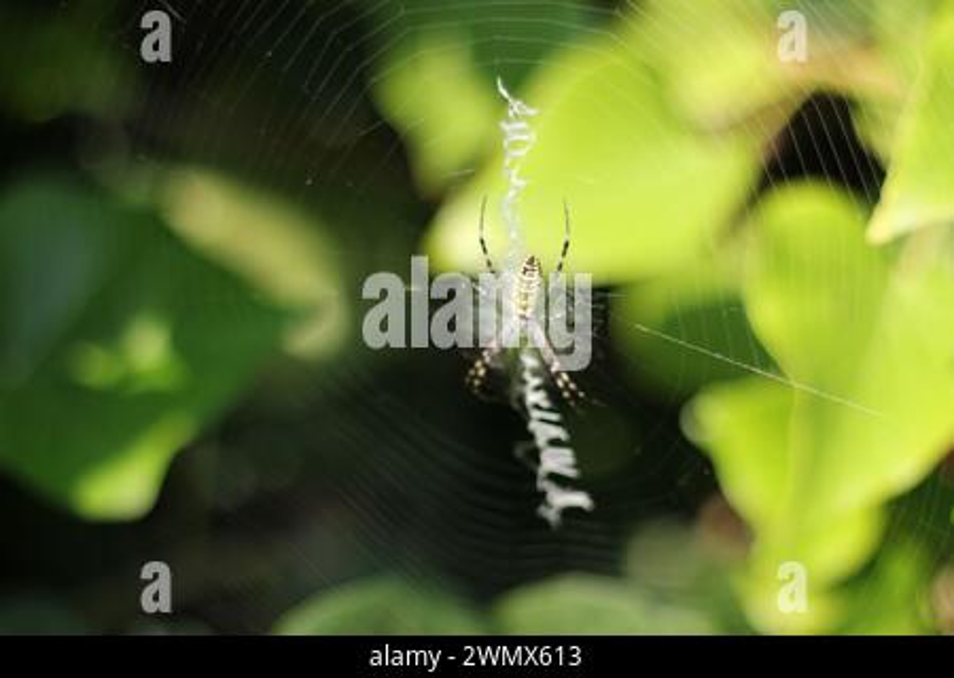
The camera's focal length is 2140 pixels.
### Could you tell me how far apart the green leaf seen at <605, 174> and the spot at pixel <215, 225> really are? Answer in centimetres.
12.5

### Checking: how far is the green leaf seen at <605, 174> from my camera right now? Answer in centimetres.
56.0

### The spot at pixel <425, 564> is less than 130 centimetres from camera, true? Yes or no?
yes

